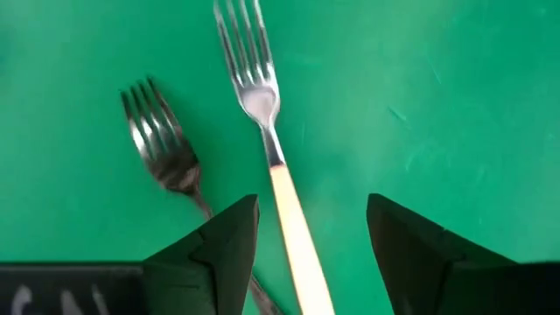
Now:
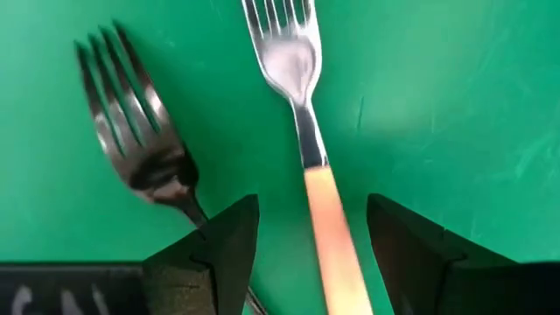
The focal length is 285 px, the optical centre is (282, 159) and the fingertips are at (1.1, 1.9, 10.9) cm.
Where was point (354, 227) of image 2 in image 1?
[308, 215]
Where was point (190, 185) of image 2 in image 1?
[197, 179]
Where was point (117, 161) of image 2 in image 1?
[149, 164]
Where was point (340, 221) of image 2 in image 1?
[298, 210]
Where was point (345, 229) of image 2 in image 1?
[302, 218]
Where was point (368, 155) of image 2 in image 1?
[312, 158]
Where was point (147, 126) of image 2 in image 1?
[170, 141]
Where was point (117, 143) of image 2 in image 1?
[149, 152]
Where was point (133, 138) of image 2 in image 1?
[160, 149]
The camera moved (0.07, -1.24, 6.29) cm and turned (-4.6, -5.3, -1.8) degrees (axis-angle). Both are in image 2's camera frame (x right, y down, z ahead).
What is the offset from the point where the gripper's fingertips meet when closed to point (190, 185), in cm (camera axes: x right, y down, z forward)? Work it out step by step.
Match in image 1: (197, 179)
Lens distortion: small
With the camera's turn undone = (197, 179) rotated by (4.6, 5.3, 1.8) degrees = (225, 154)
Shift in x = 225 − 190 = 35 px
Pixels from centre = 225 − 282 = -57 px
Depth = (focal length × move right − pixels from centre × move ahead) / shift = (285 × 0.07 − (-57) × 6.29) / 35 = (19.95 − (-358.53)) / 35 = 378.48 / 35 = 10.8 cm
Right of the camera = (x − centre x) × depth / focal length = (190 − 282) × 10.8 / 285 = -3.5 cm
Down from the camera = (y − centre y) × depth / focal length = (185 − 159) × 10.8 / 285 = 1.0 cm
From the fingertips = (right, down, depth) − fingertips = (-3.5, 1.0, 10.8) − (1.1, 1.9, 10.9) = (-4.6, -0.9, -0.1) cm
Would closing now pinch that exact spot? maybe
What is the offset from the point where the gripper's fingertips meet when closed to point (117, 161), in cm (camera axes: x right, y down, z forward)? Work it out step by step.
Match in image 1: (149, 164)
Lens distortion: small
With the camera's turn undone = (149, 164) rotated by (4.6, 5.3, 1.8) degrees = (180, 138)
Shift in x = 180 − 117 = 63 px
Pixels from centre = 180 − 282 = -102 px
Depth = (focal length × move right − pixels from centre × move ahead) / shift = (285 × 0.07 − (-102) × 6.29) / 63 = (19.95 − (-641.58)) / 63 = 661.53 / 63 = 10.5 cm
Right of the camera = (x − centre x) × depth / focal length = (117 − 282) × 10.5 / 285 = -6.1 cm
Down from the camera = (y − centre y) × depth / focal length = (161 − 159) × 10.5 / 285 = 0.1 cm
From the fingertips = (right, down, depth) − fingertips = (-6.1, 0.1, 10.5) − (1.1, 1.9, 10.9) = (-7.2, -1.8, -0.4) cm
Would closing now pinch that exact spot? no
